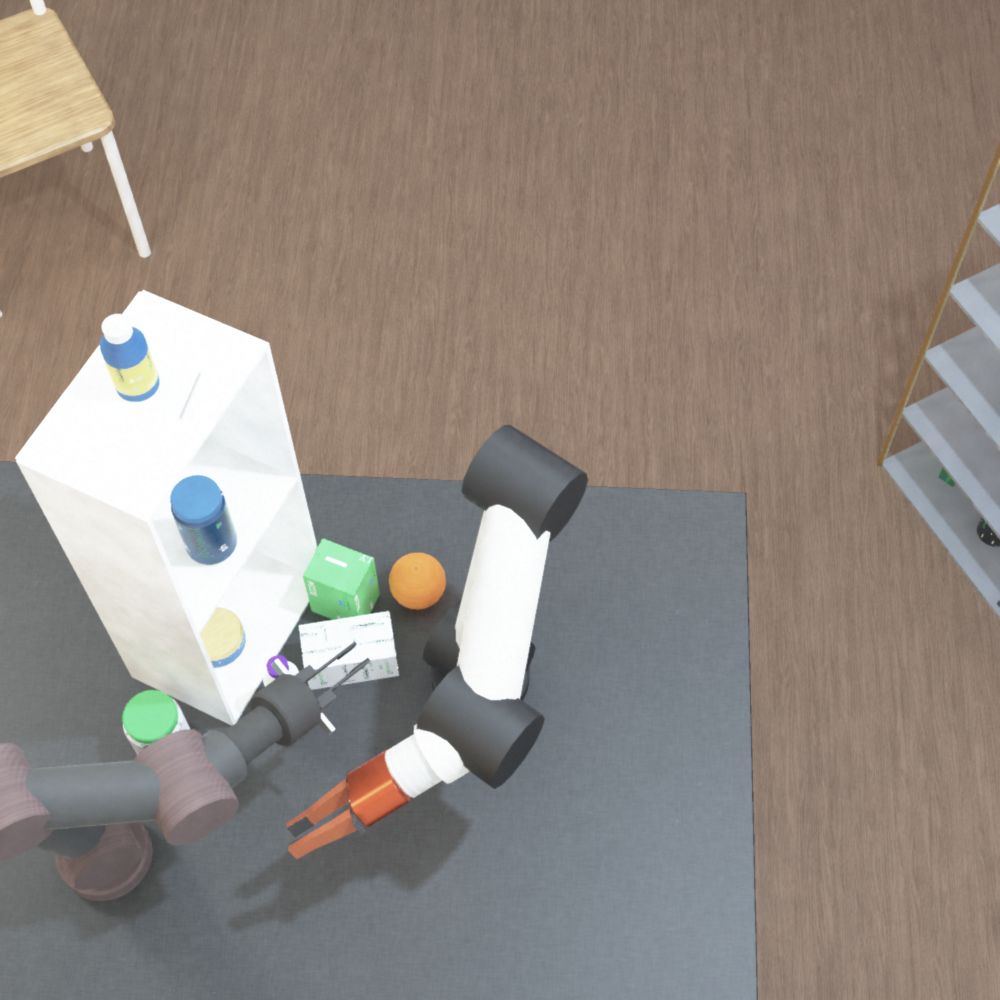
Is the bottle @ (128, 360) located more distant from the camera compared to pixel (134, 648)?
Nope
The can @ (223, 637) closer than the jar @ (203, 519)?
Nope
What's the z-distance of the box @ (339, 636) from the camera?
7.5 ft
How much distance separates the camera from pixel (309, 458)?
11.9 ft
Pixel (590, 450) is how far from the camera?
11.9 ft
